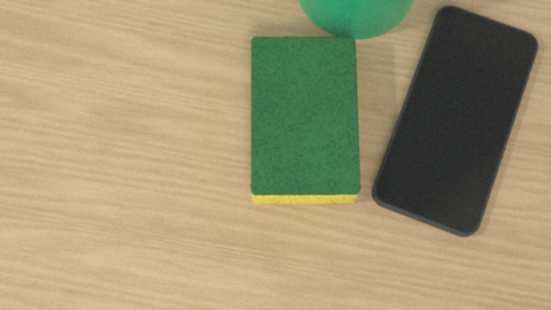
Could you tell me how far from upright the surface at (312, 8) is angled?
2 degrees.
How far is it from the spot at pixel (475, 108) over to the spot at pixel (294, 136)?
13.1 cm.
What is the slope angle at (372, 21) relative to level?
88 degrees.
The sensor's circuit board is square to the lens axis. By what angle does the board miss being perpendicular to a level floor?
75 degrees.
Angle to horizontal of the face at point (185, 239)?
0 degrees.
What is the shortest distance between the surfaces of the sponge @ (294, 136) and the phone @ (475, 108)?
1.1 cm.
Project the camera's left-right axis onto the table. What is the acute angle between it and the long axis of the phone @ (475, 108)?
69 degrees.
